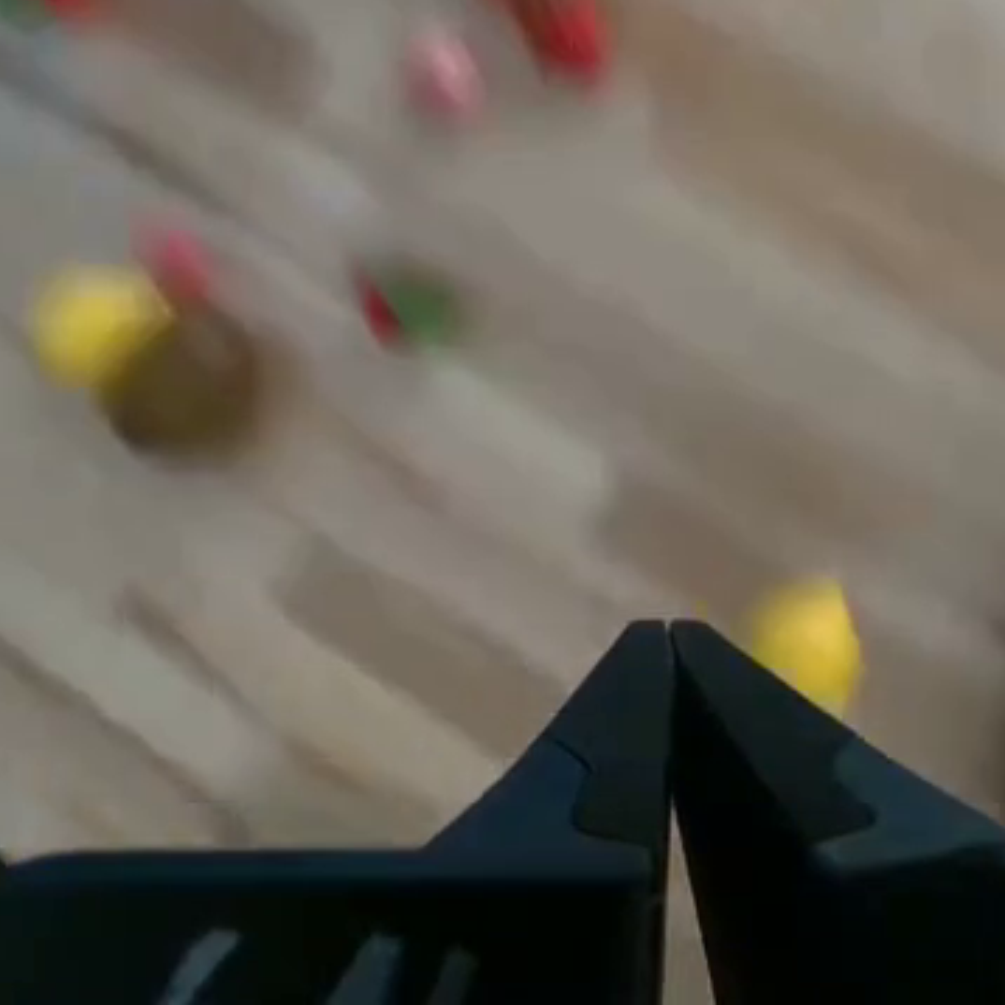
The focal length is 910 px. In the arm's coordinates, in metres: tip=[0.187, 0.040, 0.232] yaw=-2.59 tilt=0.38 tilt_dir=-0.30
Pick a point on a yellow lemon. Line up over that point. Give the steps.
Yellow lemon: pixel (807, 641)
Where the gripper would land: (778, 505)
Gap right in the picture ≈ 0.012 m
Gap up in the picture ≈ -0.047 m
Picture right, in the arm's axes = (cos(yaw), sin(yaw)) = (cos(-2.59), sin(-2.59)) = (-0.852, -0.524)
Picture up, in the arm's axes = (-sin(yaw), cos(yaw)) = (0.524, -0.852)
Move = gap right × picture right + gap up × picture up = 0.012 × (-0.852, -0.524) + (-0.047) × (0.524, -0.852) = (-0.035, 0.034) m
Goal = tip + move = (0.187, 0.040) + (-0.035, 0.034) = (0.152, 0.074) m
Distance to move = √((-0.035)² + 0.034²) = 0.049 m
Already lined up (within 0.02 m)? 0.049 ≥ 0.02, so no
